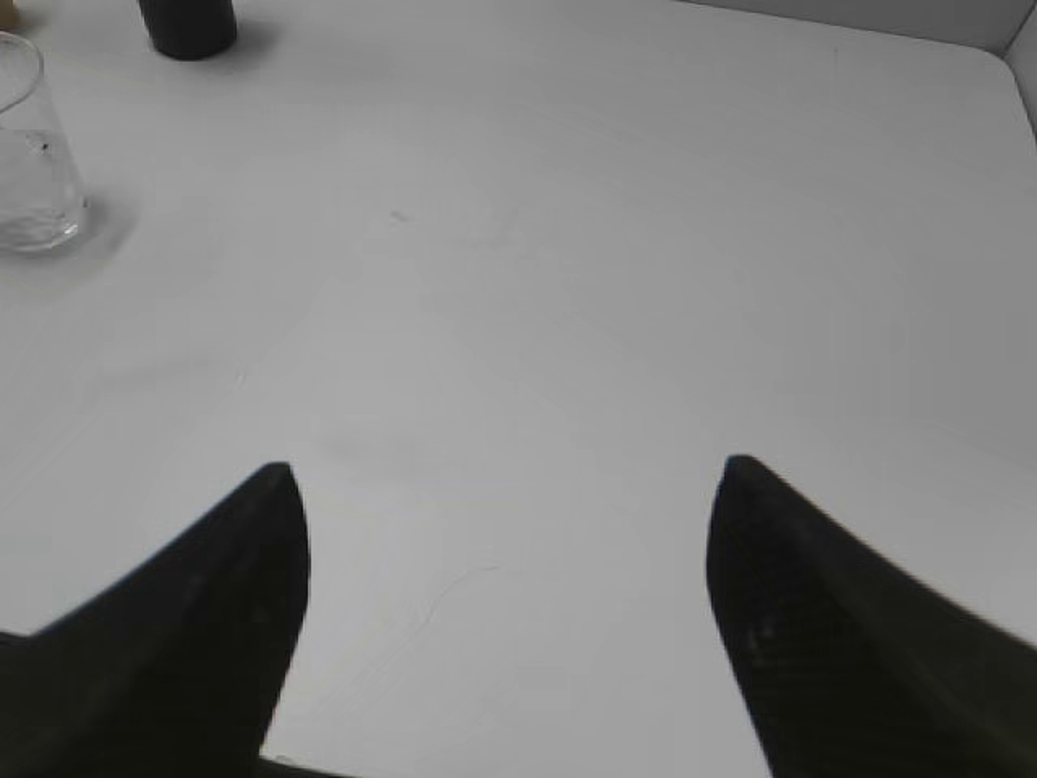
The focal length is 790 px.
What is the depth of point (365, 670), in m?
0.32
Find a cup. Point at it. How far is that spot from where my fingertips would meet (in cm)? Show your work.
Where the fingertips would meet: pixel (514, 526), depth ≈ 12.1 cm
Cup: pixel (41, 187), depth ≈ 41.0 cm
Forward = object depth − fingertip depth = 41.0 − 12.1 = 28.9 cm
Right of the fingertips ≈ -24.5 cm
Down from the fingertips ≈ -11.4 cm
Distance = √(forward² + right² + down²) = √(28.9² + (-24.5)² + (-11.4)²) = 39.6 cm
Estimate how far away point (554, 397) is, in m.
0.40
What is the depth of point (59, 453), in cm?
36.5
